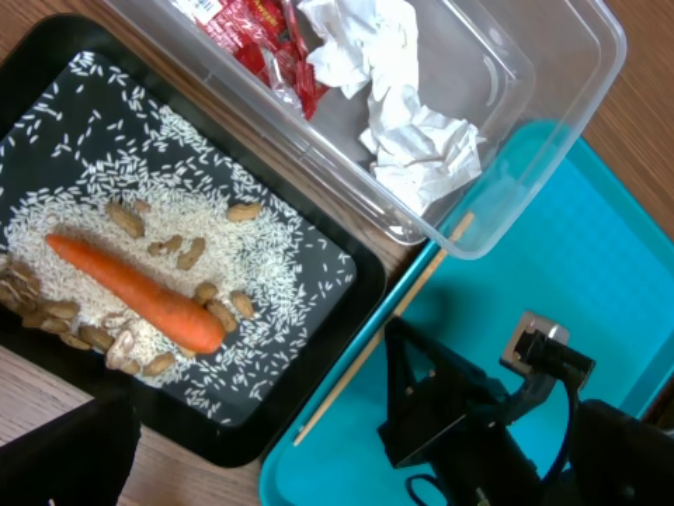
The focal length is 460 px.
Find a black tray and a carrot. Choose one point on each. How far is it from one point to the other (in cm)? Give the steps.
Black tray: pixel (65, 35), depth: about 28.1 cm
Carrot: pixel (180, 318), depth: about 30.7 cm
Difference in the image plane: about 19.0 cm
Depth difference = 30.7 - 28.1 = 2.6 cm
Straight-line distance = sqrt(difference in the image plane^2 + depth difference^2) = sqrt(19.0^2 + 2.6^2) = 19.2 cm
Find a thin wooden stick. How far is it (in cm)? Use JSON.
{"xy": [430, 269], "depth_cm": 38.1}
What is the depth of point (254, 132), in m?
0.334
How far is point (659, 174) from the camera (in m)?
0.448
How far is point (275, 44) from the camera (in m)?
0.306
